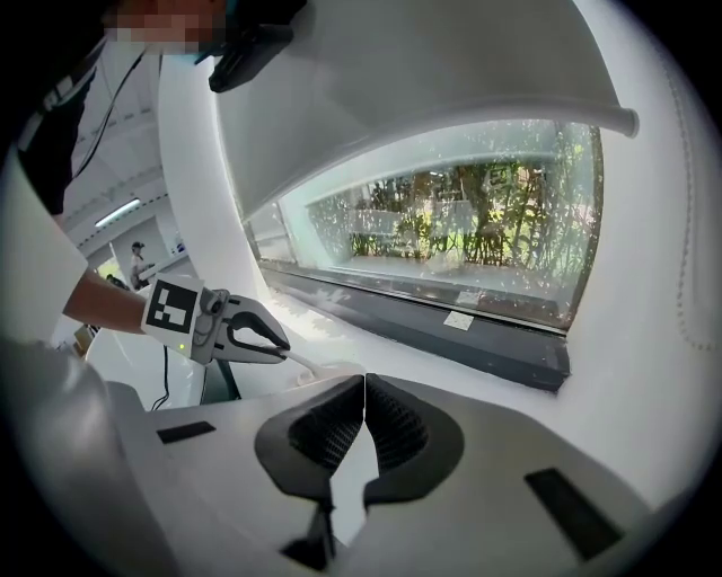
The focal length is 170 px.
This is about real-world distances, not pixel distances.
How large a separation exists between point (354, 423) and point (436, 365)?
0.19 meters

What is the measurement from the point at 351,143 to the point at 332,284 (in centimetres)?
35.3

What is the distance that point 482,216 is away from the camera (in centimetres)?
25.8

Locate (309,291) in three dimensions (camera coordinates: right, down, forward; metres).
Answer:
(-0.154, 0.006, 0.480)

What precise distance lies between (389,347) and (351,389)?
0.22 metres

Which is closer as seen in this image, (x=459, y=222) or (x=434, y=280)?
(x=459, y=222)

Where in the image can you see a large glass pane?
[451, 231]

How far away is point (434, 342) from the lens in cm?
24.3

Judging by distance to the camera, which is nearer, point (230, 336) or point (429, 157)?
point (230, 336)

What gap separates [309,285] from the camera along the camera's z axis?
514 mm

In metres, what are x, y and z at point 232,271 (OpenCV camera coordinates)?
(-0.461, -0.065, 0.518)

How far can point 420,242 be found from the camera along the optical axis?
1.179ft

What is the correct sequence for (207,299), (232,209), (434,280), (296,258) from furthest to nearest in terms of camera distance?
(296,258) → (232,209) → (434,280) → (207,299)

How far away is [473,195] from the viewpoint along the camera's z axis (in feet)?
0.82

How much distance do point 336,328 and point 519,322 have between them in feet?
1.13

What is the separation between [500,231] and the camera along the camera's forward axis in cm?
24.9

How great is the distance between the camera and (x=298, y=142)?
210 millimetres

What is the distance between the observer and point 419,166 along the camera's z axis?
27.5 centimetres
